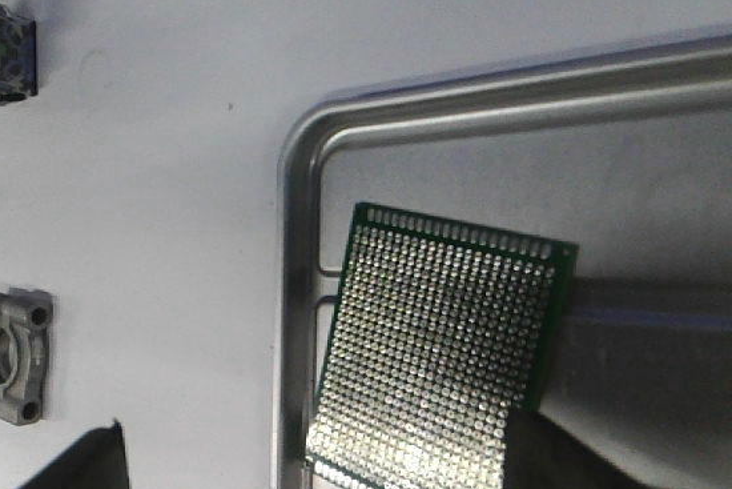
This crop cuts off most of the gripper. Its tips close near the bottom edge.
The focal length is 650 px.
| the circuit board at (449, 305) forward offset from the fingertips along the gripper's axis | 58 millimeters |
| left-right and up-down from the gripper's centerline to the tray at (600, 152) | Right: 64 millimeters, then up: 48 millimeters |
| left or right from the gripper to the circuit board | Right |
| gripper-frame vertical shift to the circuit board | Up: 8 millimeters |
